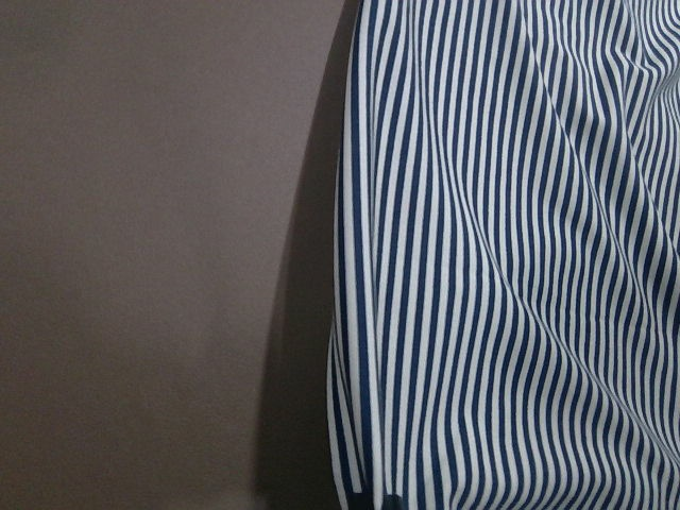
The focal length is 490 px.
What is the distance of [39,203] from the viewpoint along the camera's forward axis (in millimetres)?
157

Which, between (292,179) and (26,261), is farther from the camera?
(292,179)

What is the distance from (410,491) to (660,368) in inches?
6.12

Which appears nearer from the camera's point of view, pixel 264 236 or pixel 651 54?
pixel 264 236

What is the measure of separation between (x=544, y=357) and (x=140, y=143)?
18.7 centimetres

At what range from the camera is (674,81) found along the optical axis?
0.967 feet

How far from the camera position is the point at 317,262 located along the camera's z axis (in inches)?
7.52

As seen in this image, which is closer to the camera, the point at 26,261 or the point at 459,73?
the point at 26,261

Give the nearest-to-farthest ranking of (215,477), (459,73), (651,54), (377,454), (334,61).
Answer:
(377,454)
(215,477)
(334,61)
(459,73)
(651,54)

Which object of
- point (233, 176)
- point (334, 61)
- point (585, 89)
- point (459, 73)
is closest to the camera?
point (233, 176)

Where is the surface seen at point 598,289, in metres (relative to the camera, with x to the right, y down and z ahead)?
(0.127, 0.016, 0.243)

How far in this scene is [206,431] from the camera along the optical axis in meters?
0.16

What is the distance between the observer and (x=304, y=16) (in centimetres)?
20.7

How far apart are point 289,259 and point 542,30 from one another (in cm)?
18.9

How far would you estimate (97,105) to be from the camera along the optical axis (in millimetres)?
169

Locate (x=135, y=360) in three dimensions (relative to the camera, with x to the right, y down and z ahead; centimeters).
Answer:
(-6.6, 3.3, 16.0)

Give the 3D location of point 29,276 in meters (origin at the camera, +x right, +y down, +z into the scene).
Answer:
(-0.096, 0.006, 0.152)

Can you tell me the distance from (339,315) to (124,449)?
0.08 metres

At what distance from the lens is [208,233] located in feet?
0.58

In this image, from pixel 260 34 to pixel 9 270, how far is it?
12.6 centimetres

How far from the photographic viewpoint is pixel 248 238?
7.14 inches

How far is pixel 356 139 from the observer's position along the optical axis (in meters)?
0.19

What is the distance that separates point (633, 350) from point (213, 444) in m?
0.21
